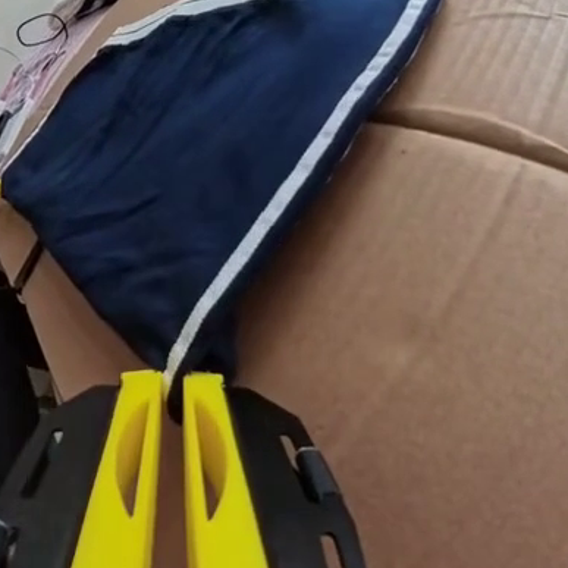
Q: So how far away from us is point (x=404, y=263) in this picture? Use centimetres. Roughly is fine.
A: 28 centimetres
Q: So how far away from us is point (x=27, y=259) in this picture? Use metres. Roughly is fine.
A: 0.72 metres
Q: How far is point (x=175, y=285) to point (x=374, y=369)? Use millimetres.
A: 192 millimetres
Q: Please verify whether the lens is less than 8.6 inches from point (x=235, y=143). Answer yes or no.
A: no
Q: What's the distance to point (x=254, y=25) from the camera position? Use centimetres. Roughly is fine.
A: 50 centimetres
